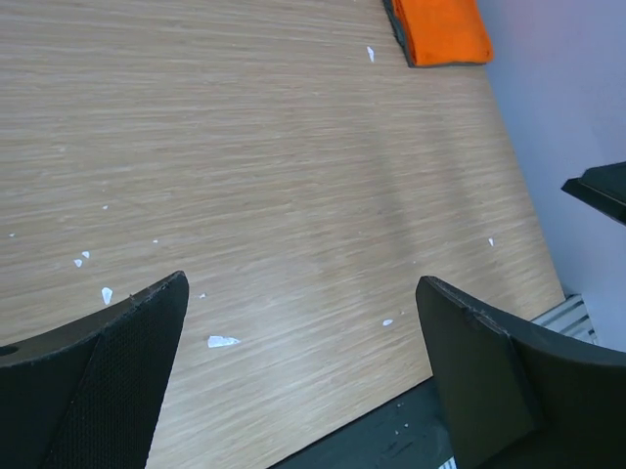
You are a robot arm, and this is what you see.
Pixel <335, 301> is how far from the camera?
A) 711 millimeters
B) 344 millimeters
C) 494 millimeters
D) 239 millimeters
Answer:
C
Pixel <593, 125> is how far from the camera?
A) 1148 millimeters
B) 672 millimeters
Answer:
B
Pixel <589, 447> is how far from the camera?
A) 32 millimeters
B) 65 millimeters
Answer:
B
